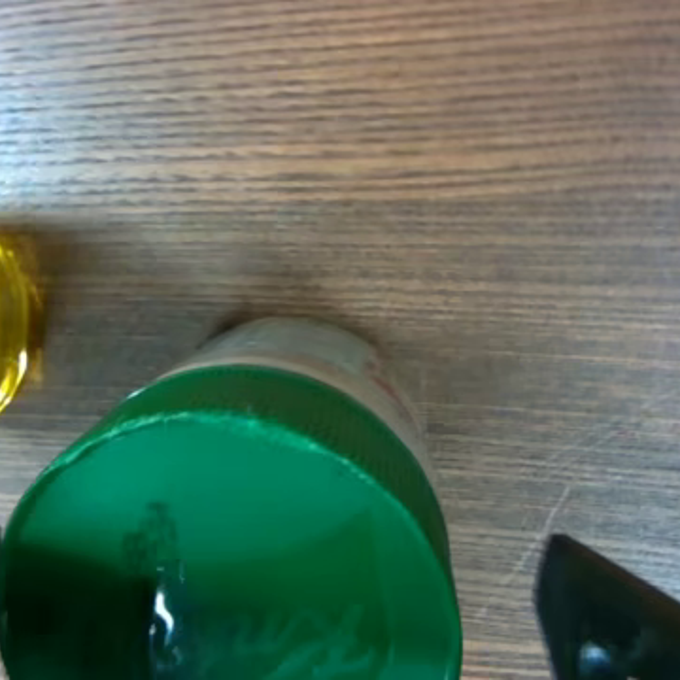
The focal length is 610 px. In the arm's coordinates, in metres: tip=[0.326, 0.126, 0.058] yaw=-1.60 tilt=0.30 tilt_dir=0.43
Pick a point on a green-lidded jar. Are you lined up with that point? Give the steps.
Green-lidded jar: at (225, 548)
Spot straight below the gripper: (270, 563)
Offset right in the image ≈ -0.003 m
Offset up in the image ≈ 0.010 m
Image right, in the arm's axes = (cos(yaw), sin(yaw)) = (cos(-1.60), sin(-1.60)) = (-0.029, -1.000)
Image up, in the arm's axes = (-sin(yaw), cos(yaw)) = (1.000, -0.029)
Move = offset right · image right + offset up · image up = -0.003 · (-0.029, -1.000) + 0.010 · (1.000, -0.029) = (0.010, 0.003) m
New position = tip + move = (0.326, 0.126) + (0.010, 0.003) = (0.336, 0.129) m
Length of the move = √(0.010² + 0.003²) = 0.010 m
Lined up (within 0.02 m)? 0.010 < 0.02, so yes
